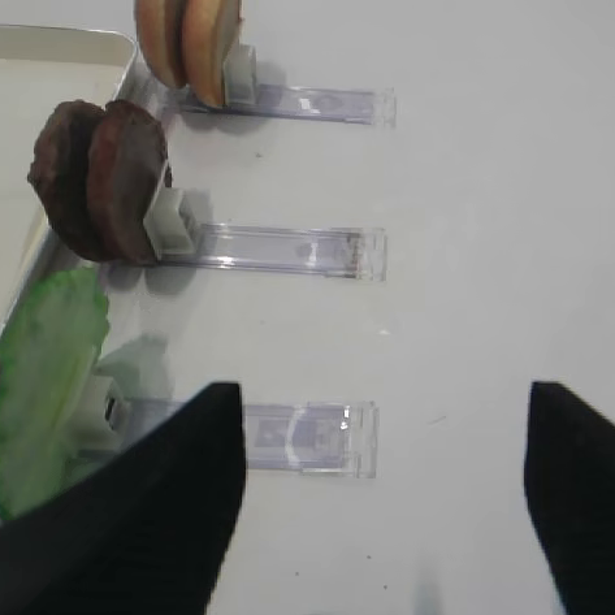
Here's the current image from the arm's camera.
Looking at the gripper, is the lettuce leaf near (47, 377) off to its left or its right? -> Left.
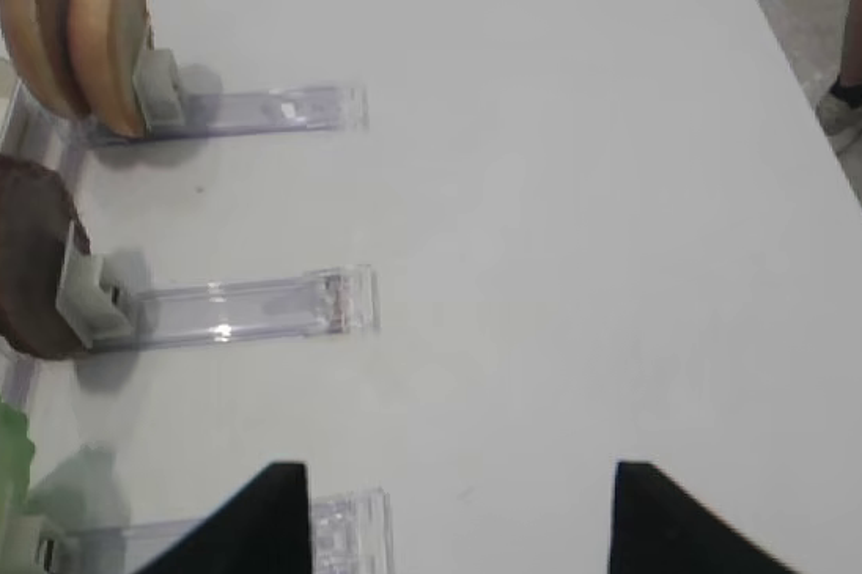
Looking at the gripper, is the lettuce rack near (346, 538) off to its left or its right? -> Left.
